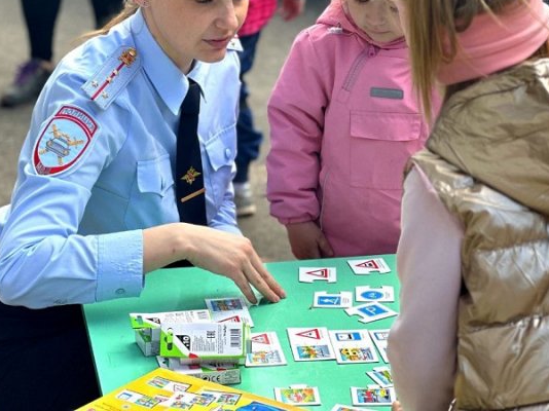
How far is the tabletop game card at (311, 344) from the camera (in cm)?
215.4
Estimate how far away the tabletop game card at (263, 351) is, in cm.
213.1
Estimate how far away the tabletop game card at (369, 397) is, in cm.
201.0
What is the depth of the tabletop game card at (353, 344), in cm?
214.6
